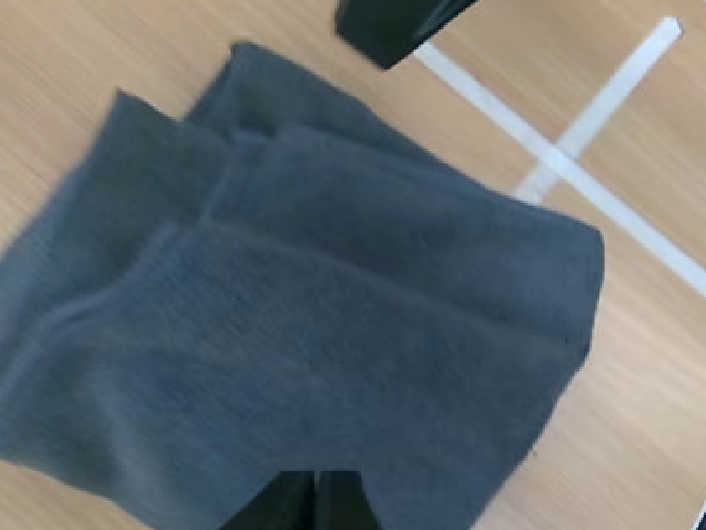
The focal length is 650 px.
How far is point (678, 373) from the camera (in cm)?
30.7
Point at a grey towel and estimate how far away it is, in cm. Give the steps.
Pixel: (260, 287)
Edges: (46, 206), (516, 464)
Span in the image = sqrt((516 - 46)^2 + (464 - 206)^2) = 536 px
Physical span: about 22.3 cm
Depth = focal length * physical span / span in the image = 650 * 22.3 / 536 = 27.0 cm
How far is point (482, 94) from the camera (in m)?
0.34
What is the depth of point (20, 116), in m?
0.28
